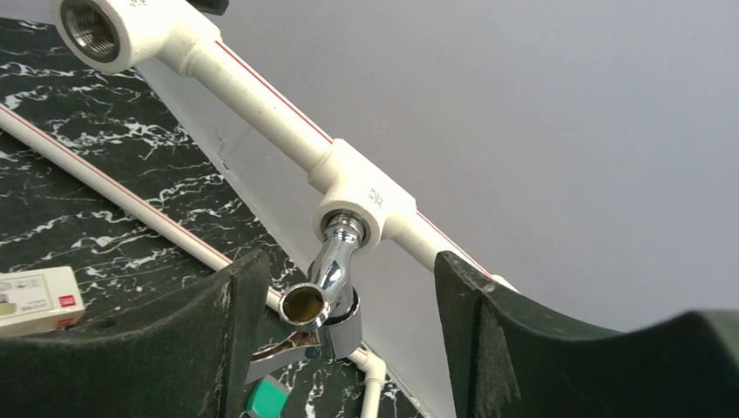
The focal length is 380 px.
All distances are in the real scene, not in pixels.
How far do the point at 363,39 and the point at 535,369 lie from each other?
588 millimetres

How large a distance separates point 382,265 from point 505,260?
0.204 metres

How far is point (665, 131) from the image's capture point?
46.3 centimetres

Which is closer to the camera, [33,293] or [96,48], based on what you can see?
[96,48]

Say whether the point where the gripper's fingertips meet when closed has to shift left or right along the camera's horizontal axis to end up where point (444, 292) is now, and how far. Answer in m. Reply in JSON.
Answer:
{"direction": "right", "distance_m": 0.033}

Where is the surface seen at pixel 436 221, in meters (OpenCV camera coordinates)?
(0.105, 0.014, 0.605)

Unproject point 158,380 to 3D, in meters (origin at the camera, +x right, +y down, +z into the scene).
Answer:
(-0.039, 0.031, 0.070)

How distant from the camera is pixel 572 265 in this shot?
54.8 centimetres

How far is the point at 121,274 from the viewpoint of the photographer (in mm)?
478

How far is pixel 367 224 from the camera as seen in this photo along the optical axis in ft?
0.646

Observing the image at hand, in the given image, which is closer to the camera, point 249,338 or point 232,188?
point 249,338

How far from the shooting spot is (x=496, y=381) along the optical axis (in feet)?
0.259

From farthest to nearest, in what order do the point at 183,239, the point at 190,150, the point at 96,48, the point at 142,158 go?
1. the point at 190,150
2. the point at 142,158
3. the point at 183,239
4. the point at 96,48

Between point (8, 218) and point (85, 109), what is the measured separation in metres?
0.238

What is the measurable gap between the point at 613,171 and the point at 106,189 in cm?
68.3

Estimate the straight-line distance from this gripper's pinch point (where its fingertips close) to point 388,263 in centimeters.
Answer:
51.2

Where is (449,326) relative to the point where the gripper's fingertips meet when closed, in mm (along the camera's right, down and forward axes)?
(33, 19, -28)

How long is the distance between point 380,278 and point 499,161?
11.12 inches

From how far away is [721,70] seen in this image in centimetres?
42.6

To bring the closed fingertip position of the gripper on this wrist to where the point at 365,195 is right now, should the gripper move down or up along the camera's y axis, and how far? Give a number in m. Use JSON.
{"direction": "up", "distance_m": 0.027}

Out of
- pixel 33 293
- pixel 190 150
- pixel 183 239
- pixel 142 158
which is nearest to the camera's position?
pixel 33 293

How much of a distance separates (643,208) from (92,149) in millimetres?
784

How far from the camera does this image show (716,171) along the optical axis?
45.4cm

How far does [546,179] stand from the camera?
20.90 inches

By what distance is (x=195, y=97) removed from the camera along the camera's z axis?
2.332 feet

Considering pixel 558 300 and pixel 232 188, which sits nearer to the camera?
pixel 558 300

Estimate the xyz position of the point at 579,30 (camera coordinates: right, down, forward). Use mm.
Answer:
(261, -229, 468)
